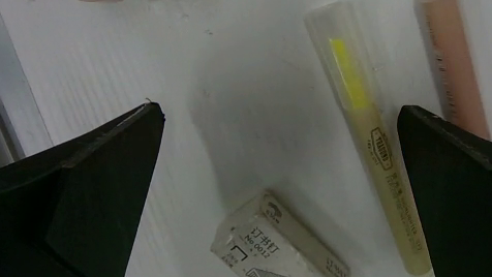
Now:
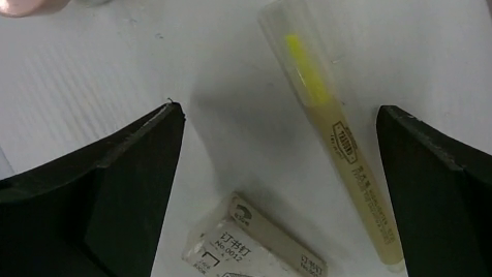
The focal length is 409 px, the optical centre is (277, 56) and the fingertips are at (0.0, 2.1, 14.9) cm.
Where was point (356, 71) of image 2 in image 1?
[397, 79]
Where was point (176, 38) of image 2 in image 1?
[224, 35]
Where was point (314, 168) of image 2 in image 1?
[346, 171]
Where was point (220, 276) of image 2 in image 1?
[247, 271]
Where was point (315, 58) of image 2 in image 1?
[358, 64]
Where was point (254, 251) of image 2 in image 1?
[282, 249]
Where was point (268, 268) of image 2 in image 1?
[294, 267]
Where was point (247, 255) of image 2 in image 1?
[275, 252]
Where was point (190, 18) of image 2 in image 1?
[240, 16]
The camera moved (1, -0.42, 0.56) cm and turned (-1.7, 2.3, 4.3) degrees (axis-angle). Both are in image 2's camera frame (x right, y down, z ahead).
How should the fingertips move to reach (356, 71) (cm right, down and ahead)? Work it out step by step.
Same point in image 1: (397, 79)
Lens distortion: small
With the camera's turn undone = (397, 79) rotated by (1.7, -2.3, -4.3) degrees = (380, 58)
Parallax in x = 380 - 356 = 24 px
Pixels from centre = 380 - 277 = 103 px
Depth = (focal length * move right - pixels from centre * move ahead) / parallax = (409 * 1 - 103 * 0.56) / 24 = (409 - 57.68) / 24 = 351.32 / 24 = 14.6 cm
Right of the camera = (x - centre x) * depth / focal length = (356 - 277) * 14.6 / 409 = 2.8 cm
Down from the camera = (y - centre y) * depth / focal length = (71 - 56) * 14.6 / 409 = 0.5 cm
From the fingertips = (right, down, depth) - fingertips = (2.8, 0.5, 14.6) - (0.0, 2.1, 14.9) = (2.8, -1.6, -0.3) cm
Would closing now pinch that exact spot? maybe
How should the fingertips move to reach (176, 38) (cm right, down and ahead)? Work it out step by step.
Same point in image 1: (224, 35)
Lens distortion: small
With the camera's turn undone = (224, 35) rotated by (1.7, -2.3, -4.3) degrees = (205, 27)
Parallax in x = 205 - 176 = 29 px
Pixels from centre = 205 - 277 = -72 px
Depth = (focal length * move right - pixels from centre * move ahead) / parallax = (409 * 1 - (-72) * 0.56) / 29 = (409 - (-40.32)) / 29 = 449.32 / 29 = 15.5 cm
Right of the camera = (x - centre x) * depth / focal length = (176 - 277) * 15.5 / 409 = -3.8 cm
Down from the camera = (y - centre y) * depth / focal length = (38 - 56) * 15.5 / 409 = -0.7 cm
From the fingertips = (right, down, depth) - fingertips = (-3.8, -0.7, 15.5) - (0.0, 2.1, 14.9) = (-3.8, -2.8, 0.6) cm
Would closing now pinch that exact spot? no
